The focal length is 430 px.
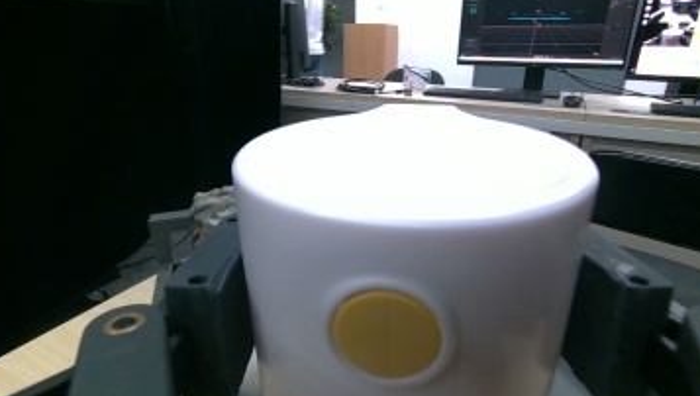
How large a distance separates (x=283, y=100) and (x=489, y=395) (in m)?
1.782

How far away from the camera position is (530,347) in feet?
0.220

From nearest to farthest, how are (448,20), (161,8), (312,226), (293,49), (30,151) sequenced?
1. (312,226)
2. (30,151)
3. (161,8)
4. (293,49)
5. (448,20)

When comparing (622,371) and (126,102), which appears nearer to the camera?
(622,371)

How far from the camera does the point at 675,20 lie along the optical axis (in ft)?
4.435

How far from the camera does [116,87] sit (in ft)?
4.676

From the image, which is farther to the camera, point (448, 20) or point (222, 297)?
point (448, 20)

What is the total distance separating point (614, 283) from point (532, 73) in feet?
6.021

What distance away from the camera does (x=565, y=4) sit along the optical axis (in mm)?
1528

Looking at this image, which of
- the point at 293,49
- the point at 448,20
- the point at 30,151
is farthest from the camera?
the point at 448,20

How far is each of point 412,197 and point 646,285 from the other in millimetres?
44

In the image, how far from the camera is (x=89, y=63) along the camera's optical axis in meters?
1.342

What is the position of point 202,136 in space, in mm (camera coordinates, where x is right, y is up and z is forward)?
(-537, 225, 1575)

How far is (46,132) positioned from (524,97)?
157.3 centimetres

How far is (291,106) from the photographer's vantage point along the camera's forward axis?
177.5 centimetres

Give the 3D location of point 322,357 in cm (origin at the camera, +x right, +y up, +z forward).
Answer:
(-0.4, -2.5, 6.6)

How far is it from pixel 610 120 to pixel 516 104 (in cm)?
29.4

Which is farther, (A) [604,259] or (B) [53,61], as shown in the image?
(B) [53,61]

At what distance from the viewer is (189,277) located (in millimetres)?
76

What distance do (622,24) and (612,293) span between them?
1.762 meters

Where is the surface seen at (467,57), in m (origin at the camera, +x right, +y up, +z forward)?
(0.479, 0.569, 1.741)

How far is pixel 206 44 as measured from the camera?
1.500m

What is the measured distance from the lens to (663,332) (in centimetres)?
7.1
